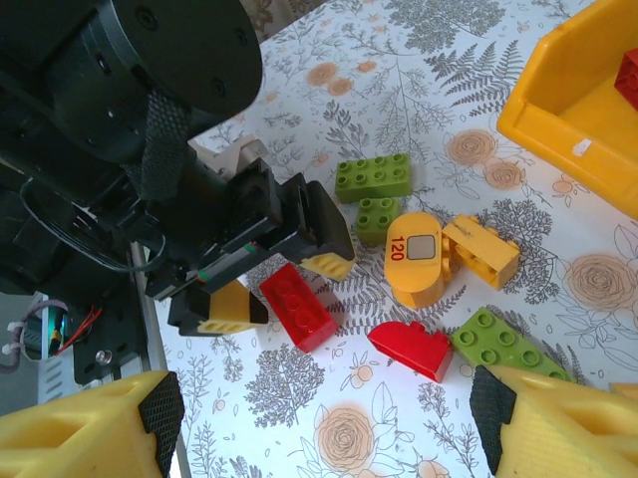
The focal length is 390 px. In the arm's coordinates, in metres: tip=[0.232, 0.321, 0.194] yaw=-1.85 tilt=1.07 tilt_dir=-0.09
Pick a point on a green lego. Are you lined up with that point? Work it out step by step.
Green lego: pixel (382, 176)
Spot straight below the gripper: (421, 454)
Gap right in the image ≈ 0.003 m
Gap up in the image ≈ 0.201 m
Image right, in the arm's axes = (cos(yaw), sin(yaw)) = (cos(-1.85), sin(-1.85)) = (-0.276, -0.961)
Image up, in the arm's axes = (-sin(yaw), cos(yaw)) = (0.961, -0.276)
Move = gap right × image right + gap up × image up = 0.003 × (-0.276, -0.961) + 0.201 × (0.961, -0.276) = (0.192, -0.058) m
New position = tip + move = (0.232, 0.321) + (0.192, -0.058) = (0.424, 0.263) m
Length of the move = √(0.192² + (-0.058)²) = 0.201 m
Lined up (within 0.02 m)? 0.201 ≥ 0.02, so no
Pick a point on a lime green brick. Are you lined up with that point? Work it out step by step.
Lime green brick: pixel (377, 213)
Spot straight below the gripper: (421, 454)
Gap right in the image ≈ -0.006 m
Gap up in the image ≈ 0.169 m
Image right, in the arm's axes = (cos(yaw), sin(yaw)) = (cos(-1.85), sin(-1.85)) = (-0.276, -0.961)
Image up, in the arm's axes = (-sin(yaw), cos(yaw)) = (0.961, -0.276)
Move = gap right × image right + gap up × image up = -0.006 × (-0.276, -0.961) + 0.169 × (0.961, -0.276) = (0.164, -0.041) m
New position = tip + move = (0.232, 0.321) + (0.164, -0.041) = (0.396, 0.280) m
Length of the move = √(0.164² + (-0.041)²) = 0.169 m
Lined up (within 0.02 m)? 0.169 ≥ 0.02, so no
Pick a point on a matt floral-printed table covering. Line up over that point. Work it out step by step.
Matt floral-printed table covering: pixel (369, 79)
Spot straight below the gripper: (421, 454)
Gap right in the image ≈ 0.001 m
Gap up in the image ≈ 0.363 m
Image right, in the arm's axes = (cos(yaw), sin(yaw)) = (cos(-1.85), sin(-1.85)) = (-0.276, -0.961)
Image up, in the arm's axes = (-sin(yaw), cos(yaw)) = (0.961, -0.276)
Move = gap right × image right + gap up × image up = 0.001 × (-0.276, -0.961) + 0.363 × (0.961, -0.276) = (0.349, -0.101) m
New position = tip + move = (0.232, 0.321) + (0.349, -0.101) = (0.581, 0.220) m
Length of the move = √(0.349² + (-0.101)²) = 0.363 m
Lined up before moving (within 0.02 m)? 0.363 ≥ 0.02, so no
